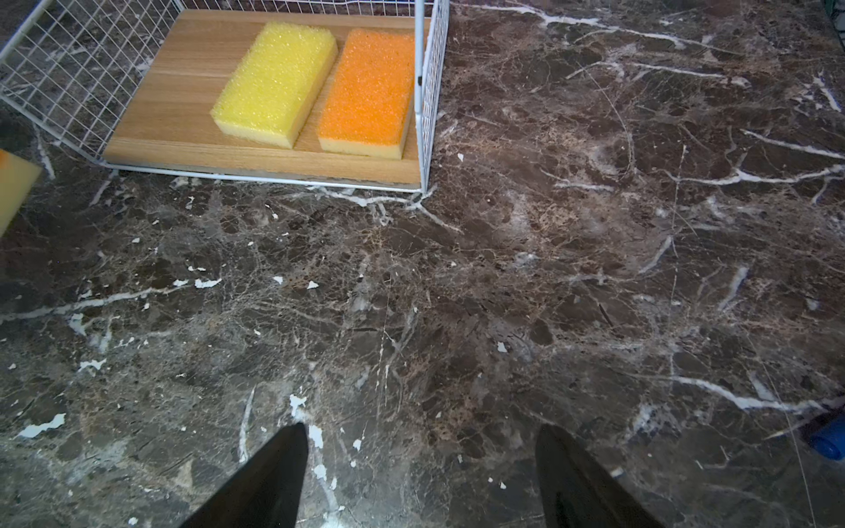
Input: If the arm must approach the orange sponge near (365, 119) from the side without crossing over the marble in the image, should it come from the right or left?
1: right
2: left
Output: 2: left
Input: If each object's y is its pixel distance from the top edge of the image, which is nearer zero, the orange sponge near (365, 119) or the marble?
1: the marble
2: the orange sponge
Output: 2: the orange sponge
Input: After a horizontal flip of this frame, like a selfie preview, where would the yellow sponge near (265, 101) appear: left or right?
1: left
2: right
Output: 2: right
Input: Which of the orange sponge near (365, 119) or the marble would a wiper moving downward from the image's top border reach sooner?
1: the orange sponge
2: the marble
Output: 1: the orange sponge
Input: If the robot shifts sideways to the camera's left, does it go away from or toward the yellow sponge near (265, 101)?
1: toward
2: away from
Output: 1: toward
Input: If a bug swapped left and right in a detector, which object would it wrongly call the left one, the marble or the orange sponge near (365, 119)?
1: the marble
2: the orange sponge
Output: 1: the marble
